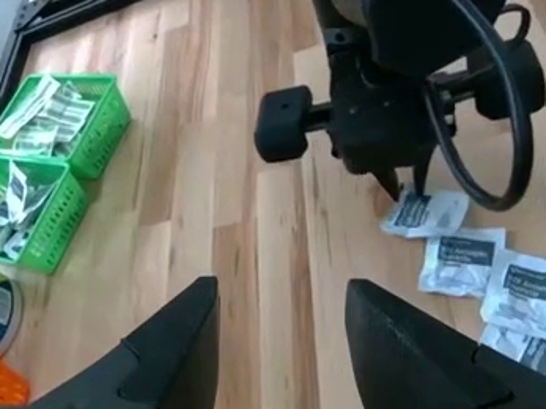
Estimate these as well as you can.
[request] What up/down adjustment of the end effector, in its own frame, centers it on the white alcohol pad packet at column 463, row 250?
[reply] Move 0.091 meters down.
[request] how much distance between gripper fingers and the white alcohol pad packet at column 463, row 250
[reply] That's about 0.294 meters.
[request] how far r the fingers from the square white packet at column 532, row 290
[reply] 0.286 meters, roughly.
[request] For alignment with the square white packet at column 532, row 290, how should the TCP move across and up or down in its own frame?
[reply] Shift 0.178 meters right and 0.102 meters down.
